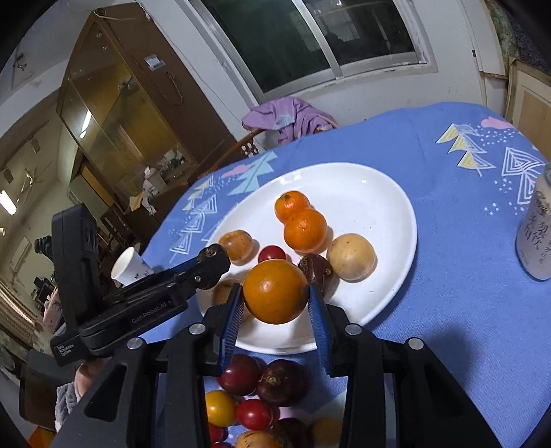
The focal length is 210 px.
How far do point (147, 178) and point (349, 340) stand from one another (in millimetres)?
1428

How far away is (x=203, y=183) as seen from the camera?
0.606m

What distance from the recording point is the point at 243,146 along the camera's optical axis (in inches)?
43.93

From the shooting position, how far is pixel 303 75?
1.109m

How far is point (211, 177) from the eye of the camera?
59.9 cm

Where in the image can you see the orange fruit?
[275,295]

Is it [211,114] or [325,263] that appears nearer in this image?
[325,263]

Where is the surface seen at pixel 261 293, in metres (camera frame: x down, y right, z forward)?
(0.036, -0.007, 0.107)

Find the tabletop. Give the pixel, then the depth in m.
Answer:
(449, 311), 0.121 m

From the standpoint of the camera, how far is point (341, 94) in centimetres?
100.3

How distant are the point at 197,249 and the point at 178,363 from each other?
338 mm

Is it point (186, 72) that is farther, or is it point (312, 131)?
point (186, 72)

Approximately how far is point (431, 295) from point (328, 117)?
907 mm

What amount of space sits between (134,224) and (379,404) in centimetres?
193.9

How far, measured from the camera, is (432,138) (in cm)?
26.4

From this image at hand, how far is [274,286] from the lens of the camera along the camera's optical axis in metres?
0.106

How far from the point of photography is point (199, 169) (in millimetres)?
1119

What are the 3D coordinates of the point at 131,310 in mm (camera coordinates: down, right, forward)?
(52, -88, 102)

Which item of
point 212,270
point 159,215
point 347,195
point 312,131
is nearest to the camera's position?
point 212,270
